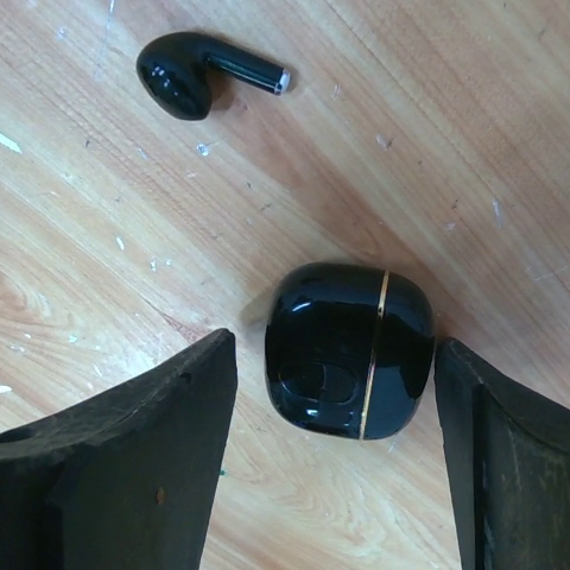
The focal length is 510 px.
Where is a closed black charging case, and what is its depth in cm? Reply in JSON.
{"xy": [349, 349], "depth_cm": 12.9}
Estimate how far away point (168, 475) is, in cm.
9.2
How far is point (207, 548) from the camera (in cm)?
22.5
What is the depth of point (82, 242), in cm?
14.7
